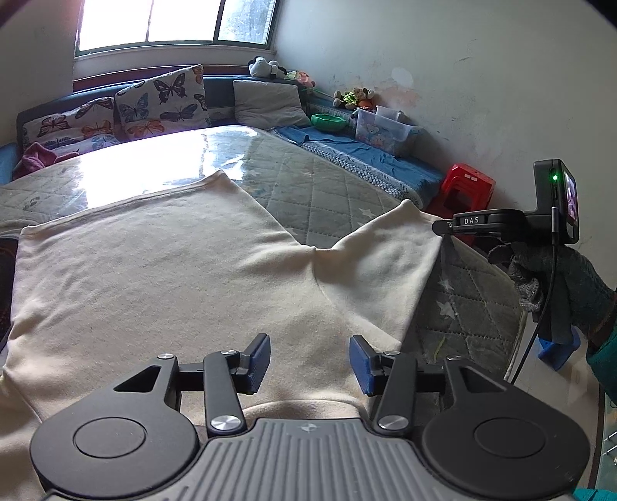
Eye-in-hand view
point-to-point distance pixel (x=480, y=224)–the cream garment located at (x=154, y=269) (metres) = 0.31
